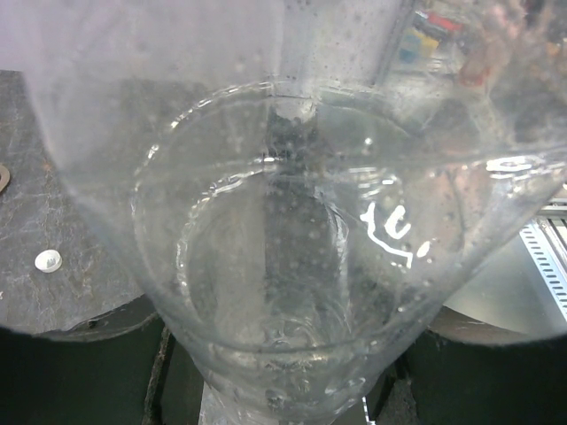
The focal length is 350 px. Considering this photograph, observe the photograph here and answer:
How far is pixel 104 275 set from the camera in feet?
1.60

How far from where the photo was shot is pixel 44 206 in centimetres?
54.0

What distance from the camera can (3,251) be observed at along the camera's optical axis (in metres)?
0.49

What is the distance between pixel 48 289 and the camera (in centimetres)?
46.6

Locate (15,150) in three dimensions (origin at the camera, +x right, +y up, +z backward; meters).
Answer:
(-0.475, 0.112, -0.597)

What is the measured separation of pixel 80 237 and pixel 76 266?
48mm

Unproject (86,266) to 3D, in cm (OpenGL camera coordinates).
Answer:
(-28.9, -7.5, -49.3)

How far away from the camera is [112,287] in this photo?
481mm

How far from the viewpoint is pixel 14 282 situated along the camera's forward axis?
18.34 inches

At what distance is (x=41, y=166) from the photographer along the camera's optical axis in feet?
1.91

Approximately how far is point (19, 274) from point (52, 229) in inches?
3.05

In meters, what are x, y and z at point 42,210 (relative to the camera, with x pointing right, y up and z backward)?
(-0.385, 0.006, -0.536)

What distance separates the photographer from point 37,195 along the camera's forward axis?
55.0cm

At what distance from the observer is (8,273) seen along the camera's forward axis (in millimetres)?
472
